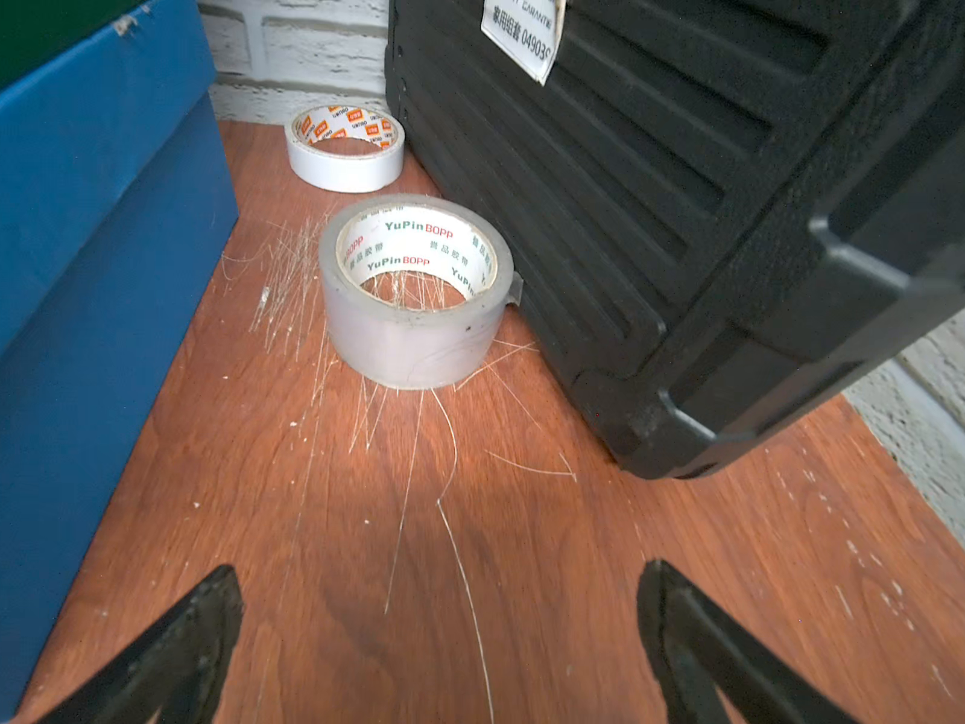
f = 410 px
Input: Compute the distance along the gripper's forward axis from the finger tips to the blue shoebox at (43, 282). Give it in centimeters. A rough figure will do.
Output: That'd be 5 centimeters.
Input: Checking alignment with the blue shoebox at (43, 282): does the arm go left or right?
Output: left
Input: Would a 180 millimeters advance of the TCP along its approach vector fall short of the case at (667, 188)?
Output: no
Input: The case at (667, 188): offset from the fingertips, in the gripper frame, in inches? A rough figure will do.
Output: Measured from the fingertips in the gripper's frame, the case at (667, 188) lies 3 inches to the right, 3 inches up and 3 inches forward.
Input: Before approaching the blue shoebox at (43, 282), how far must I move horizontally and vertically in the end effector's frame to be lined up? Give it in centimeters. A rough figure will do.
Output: Move the gripper 12 centimeters to the left and 5 centimeters up.
